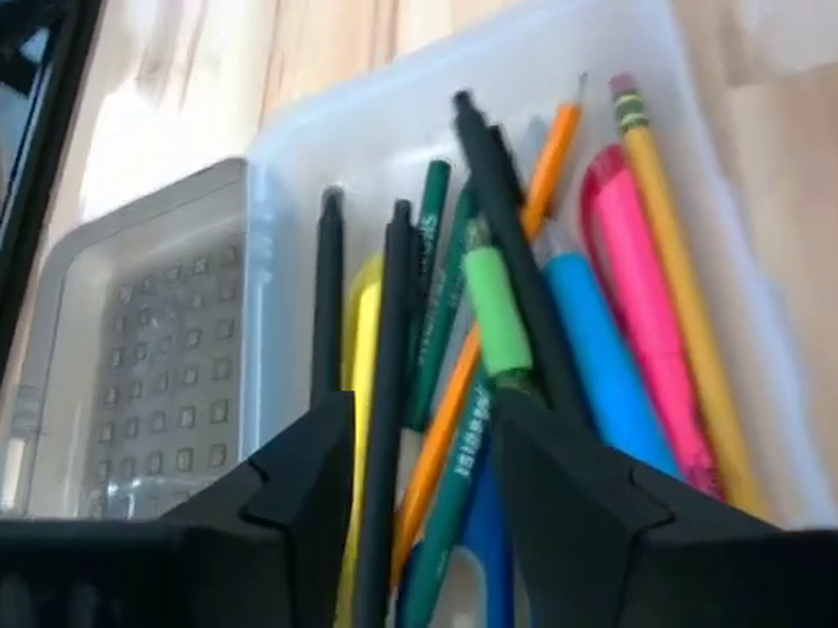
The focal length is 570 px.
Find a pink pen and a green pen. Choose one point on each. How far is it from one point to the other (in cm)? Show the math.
Pink pen: at (611, 217), depth ≈ 14.8 cm
Green pen: at (446, 295), depth ≈ 16.9 cm
Offset in the image plane ≈ 4.5 cm
Depth offset = 16.9 - 14.8 = 2.1 cm
Straight-line distance = √(offset in the image plane² + depth offset²) = √(4.5² + 2.1²) = 5.0 cm
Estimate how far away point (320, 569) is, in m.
0.07
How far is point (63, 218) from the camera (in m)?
0.33
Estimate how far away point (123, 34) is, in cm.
35.8
